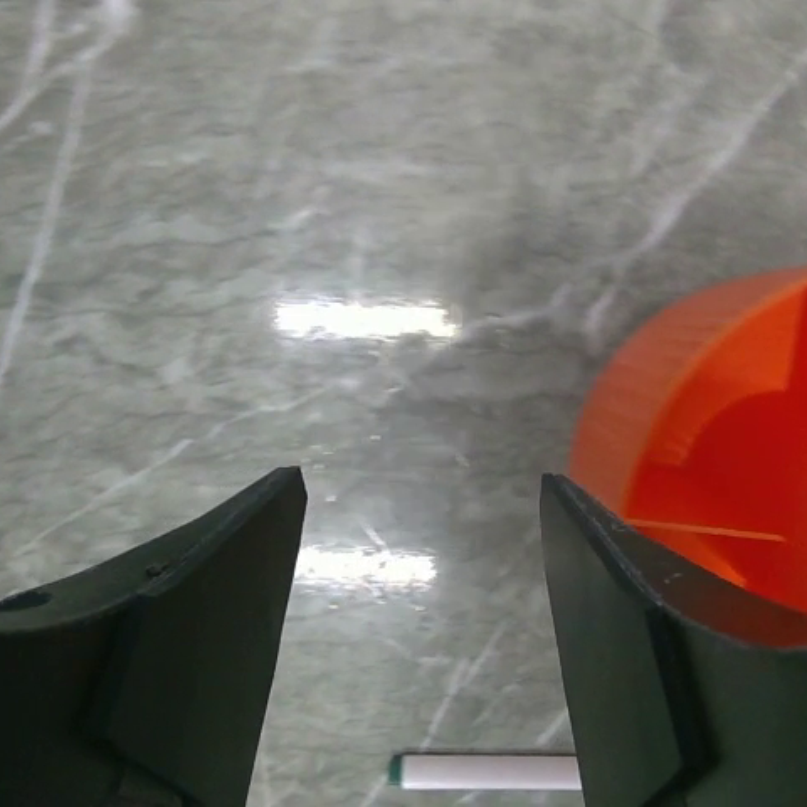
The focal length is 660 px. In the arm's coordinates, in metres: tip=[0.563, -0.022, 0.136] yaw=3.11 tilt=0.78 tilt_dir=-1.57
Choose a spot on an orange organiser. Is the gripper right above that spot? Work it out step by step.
Orange organiser: at (787, 427)
Where the gripper would land: (442, 423)
Error right in the image ≈ 0.105 m
Error up in the image ≈ 0.009 m
Image right, in the arm's axes = (cos(yaw), sin(yaw)) = (cos(3.11), sin(3.11)) = (-1.000, 0.032)
Image up, in the arm's axes = (-sin(yaw), cos(yaw)) = (-0.032, -1.000)
Move = error right × image right + error up × image up = 0.105 × (-1.000, 0.032) + 0.009 × (-0.032, -1.000) = (-0.105, -0.006) m
Target = tip + move = (0.563, -0.022) + (-0.105, -0.006) = (0.458, -0.028) m
Length of the move = √((-0.105)² + (-0.006)²) = 0.105 m
Lined up (within 0.02 m)? 0.105 ≥ 0.02, so no
